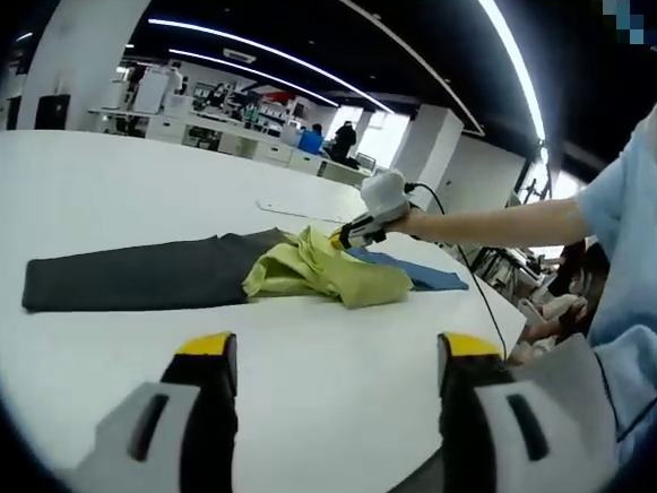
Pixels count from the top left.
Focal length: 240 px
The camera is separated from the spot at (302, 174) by 114.0 cm.
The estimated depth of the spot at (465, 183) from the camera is 434.4 cm.
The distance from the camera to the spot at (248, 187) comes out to 65.9 cm.
